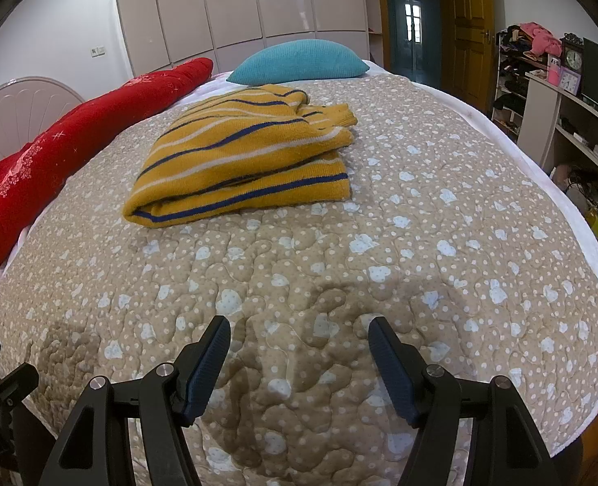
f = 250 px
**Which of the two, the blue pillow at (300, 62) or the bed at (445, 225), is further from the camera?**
The blue pillow is deeper.

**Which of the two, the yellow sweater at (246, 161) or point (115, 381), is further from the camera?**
The yellow sweater at (246, 161) is deeper.

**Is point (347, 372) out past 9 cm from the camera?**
yes

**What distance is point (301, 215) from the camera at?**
19.2 cm or so.

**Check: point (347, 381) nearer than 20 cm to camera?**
yes

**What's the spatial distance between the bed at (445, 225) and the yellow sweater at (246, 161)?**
Roughly 16.2 cm in a straight line.

